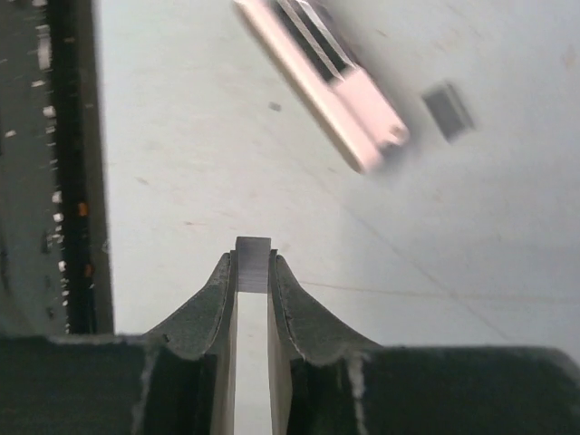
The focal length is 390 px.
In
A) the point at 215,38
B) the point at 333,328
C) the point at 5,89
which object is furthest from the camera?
the point at 5,89

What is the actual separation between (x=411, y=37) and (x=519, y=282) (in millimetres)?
137

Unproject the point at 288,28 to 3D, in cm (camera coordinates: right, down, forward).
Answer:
(-0.1, -8.8, 18.2)

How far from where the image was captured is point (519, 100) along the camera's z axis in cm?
19.6

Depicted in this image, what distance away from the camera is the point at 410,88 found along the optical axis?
20.1cm

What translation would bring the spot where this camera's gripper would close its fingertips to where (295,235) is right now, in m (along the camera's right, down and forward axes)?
(0.017, -0.007, 0.076)

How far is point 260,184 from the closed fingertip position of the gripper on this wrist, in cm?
8.2

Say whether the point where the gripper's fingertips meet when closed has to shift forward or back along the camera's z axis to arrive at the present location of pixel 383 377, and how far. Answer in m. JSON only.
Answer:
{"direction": "back", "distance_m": 0.116}

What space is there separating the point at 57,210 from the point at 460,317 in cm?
25.2

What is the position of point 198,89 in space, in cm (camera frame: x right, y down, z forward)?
(-5.2, -7.2, 21.6)

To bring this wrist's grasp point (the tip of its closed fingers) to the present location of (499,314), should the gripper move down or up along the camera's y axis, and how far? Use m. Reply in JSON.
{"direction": "down", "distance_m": 0.035}

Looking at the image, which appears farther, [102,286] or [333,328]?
[102,286]

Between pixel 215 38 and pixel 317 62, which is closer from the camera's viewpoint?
pixel 317 62

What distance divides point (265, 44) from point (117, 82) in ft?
0.32

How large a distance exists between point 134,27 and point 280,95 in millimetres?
93

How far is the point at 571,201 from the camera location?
0.20 m

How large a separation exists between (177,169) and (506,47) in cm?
18.0

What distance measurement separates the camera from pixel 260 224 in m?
0.23

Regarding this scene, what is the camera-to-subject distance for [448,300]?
0.724 feet

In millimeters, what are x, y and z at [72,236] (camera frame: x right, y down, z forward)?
(-145, 12, 249)

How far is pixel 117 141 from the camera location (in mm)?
229

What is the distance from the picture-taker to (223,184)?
0.738 ft

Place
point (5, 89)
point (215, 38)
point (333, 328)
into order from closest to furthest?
point (333, 328), point (215, 38), point (5, 89)

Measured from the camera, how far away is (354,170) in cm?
21.3

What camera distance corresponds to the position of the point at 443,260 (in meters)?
0.22

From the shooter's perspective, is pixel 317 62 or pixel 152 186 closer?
pixel 317 62

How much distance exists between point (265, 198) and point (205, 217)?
38mm
